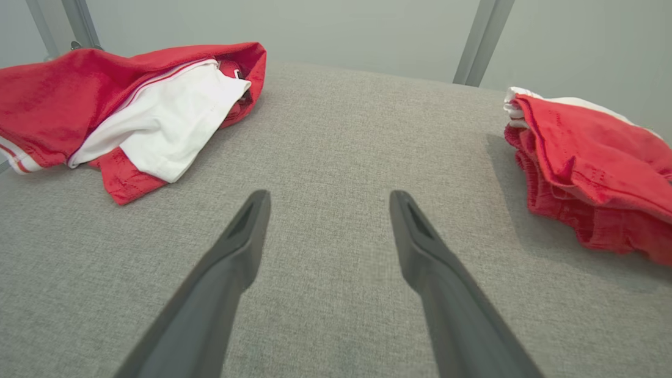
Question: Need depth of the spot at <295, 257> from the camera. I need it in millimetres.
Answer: ~191 millimetres

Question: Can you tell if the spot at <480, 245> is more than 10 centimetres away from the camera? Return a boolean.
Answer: true

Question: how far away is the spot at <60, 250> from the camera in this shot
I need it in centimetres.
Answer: ~17.9 centimetres

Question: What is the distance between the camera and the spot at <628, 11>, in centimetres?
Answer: ~61.4 centimetres

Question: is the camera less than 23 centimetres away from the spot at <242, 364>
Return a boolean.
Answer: true

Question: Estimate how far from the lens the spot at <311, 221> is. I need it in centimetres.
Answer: ~21.0 centimetres

